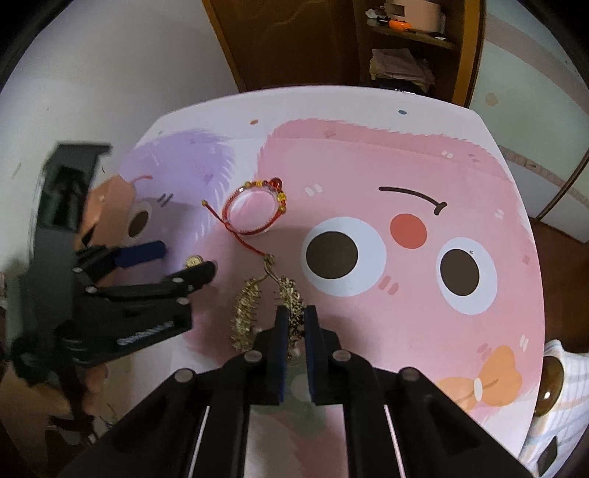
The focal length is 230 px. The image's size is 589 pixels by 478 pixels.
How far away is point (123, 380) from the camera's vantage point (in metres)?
0.159

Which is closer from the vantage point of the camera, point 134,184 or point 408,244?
point 408,244

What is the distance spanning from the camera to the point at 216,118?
1.029 ft

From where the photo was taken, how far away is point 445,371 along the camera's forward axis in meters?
0.122

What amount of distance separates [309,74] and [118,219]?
1.455m

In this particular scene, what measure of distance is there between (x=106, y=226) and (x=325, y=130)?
30.4cm

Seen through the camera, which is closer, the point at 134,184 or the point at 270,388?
the point at 270,388

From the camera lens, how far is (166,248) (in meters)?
0.211

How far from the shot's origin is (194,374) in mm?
67

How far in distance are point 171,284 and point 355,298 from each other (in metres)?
0.130

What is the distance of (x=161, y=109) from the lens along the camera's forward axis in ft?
2.579

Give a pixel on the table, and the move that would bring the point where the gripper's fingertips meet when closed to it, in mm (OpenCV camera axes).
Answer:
[405, 154], offset (121, -145, 81)

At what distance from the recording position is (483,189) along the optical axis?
0.578 feet

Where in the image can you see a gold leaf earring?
(290, 305)

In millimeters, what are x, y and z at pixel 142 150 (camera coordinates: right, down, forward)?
(-304, -206, 338)

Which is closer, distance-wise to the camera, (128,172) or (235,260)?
(235,260)

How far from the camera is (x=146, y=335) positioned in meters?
0.096

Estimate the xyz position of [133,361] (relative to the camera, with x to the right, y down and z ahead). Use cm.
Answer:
(-16.4, 11.0, 16.6)

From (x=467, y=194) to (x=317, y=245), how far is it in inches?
6.70
